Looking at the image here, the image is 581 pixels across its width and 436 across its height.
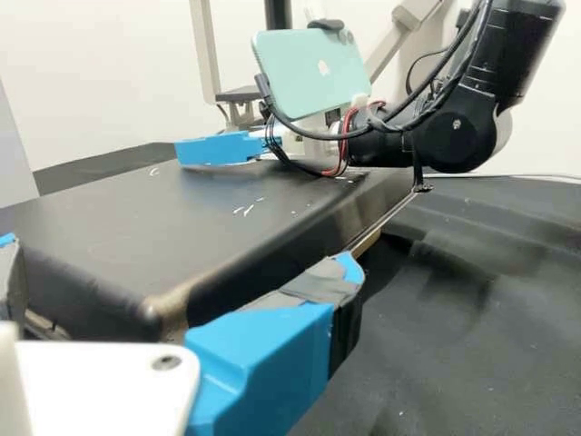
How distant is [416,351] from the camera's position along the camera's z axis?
12.19 inches

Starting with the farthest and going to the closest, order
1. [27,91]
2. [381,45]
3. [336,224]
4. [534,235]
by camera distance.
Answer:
[27,91], [381,45], [534,235], [336,224]

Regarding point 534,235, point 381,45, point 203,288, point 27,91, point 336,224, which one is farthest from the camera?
point 27,91

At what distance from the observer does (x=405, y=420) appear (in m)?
0.26

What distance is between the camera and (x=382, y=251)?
45.7 cm

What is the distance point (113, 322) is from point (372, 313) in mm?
219

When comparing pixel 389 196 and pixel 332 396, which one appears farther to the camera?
pixel 389 196

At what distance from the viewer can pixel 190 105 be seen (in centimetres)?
105.9

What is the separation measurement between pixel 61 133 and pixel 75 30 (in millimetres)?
246

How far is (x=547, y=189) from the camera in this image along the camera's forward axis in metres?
0.57

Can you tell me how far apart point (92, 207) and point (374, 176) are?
0.25 metres

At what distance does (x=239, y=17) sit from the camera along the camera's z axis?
0.91m

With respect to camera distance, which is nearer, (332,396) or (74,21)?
(332,396)

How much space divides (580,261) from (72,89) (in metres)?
1.08

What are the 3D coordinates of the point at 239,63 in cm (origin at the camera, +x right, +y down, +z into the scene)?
(-11.4, -36.3, 94.9)

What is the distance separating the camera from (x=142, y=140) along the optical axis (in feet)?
3.73

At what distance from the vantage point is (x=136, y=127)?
3.658ft

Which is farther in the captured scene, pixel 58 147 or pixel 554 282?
pixel 58 147

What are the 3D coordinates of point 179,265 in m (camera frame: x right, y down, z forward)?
(-0.063, 0.026, 0.233)

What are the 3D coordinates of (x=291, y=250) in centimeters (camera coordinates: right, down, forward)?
(0.2, 2.1, 27.2)

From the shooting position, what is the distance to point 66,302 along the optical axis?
0.25 m

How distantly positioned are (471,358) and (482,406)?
4.3 centimetres

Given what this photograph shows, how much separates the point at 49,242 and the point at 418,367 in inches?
10.70
